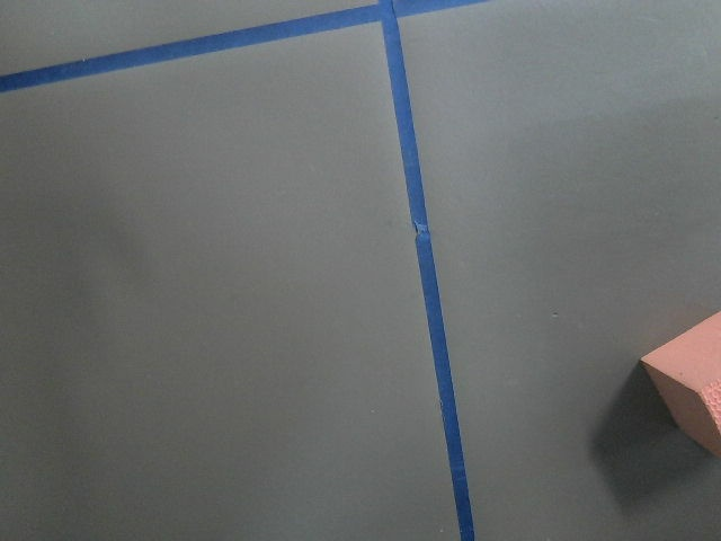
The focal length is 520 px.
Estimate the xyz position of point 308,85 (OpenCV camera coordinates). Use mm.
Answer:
(-32, -115, 321)

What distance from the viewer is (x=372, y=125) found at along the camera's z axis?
1.062ft

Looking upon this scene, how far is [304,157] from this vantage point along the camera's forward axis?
0.327 metres

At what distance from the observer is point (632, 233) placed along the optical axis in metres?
0.332

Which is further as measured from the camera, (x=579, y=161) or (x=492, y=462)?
(x=492, y=462)

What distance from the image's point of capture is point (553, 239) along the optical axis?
33.3 centimetres

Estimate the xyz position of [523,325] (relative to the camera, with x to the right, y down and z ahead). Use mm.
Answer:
(106, 34, 341)

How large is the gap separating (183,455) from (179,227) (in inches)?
6.11

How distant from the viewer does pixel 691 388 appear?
29.0 centimetres

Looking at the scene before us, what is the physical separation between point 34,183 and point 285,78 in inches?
6.78

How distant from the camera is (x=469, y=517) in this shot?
0.361 meters

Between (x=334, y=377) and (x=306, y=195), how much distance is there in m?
0.120

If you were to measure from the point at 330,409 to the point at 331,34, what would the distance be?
23.8 cm

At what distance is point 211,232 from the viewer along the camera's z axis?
334 millimetres

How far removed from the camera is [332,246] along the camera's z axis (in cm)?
33.5

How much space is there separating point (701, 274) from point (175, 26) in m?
0.364

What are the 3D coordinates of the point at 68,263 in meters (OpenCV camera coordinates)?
(-0.189, -0.007, 0.337)

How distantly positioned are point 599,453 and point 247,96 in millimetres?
328

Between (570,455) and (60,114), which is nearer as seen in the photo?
(60,114)

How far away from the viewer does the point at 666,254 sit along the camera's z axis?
0.334 m
